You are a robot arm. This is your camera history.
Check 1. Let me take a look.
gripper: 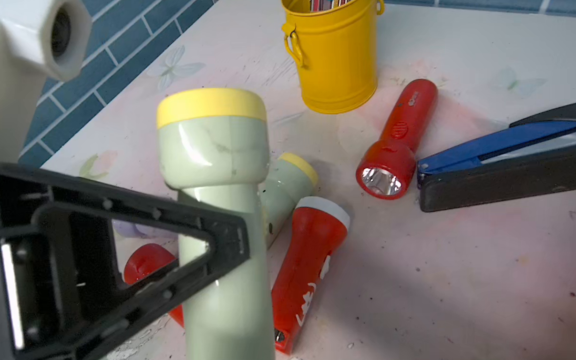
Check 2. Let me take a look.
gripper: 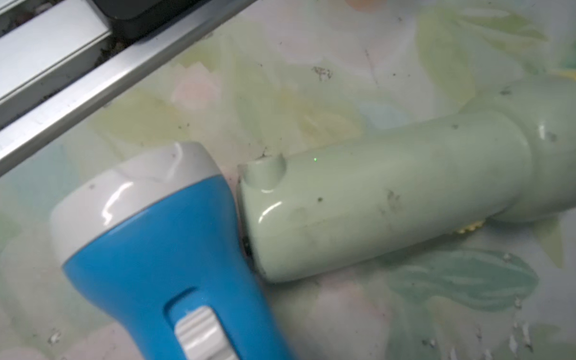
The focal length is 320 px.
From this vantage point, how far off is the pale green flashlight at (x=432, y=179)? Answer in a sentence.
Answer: The pale green flashlight at (x=432, y=179) sits 10.3 cm from the camera.
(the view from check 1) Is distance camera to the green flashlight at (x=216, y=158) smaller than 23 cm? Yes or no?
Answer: Yes
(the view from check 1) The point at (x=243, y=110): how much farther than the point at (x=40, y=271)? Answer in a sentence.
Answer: The distance from the camera to the point at (x=243, y=110) exceeds that to the point at (x=40, y=271) by 3.9 cm.
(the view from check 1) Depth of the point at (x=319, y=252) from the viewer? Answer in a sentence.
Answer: The distance between the lens and the point at (x=319, y=252) is 26.2 cm.
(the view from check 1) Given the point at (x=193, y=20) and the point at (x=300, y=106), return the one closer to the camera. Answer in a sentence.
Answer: Comparing the point at (x=193, y=20) with the point at (x=300, y=106), the nearer to the camera is the point at (x=300, y=106).
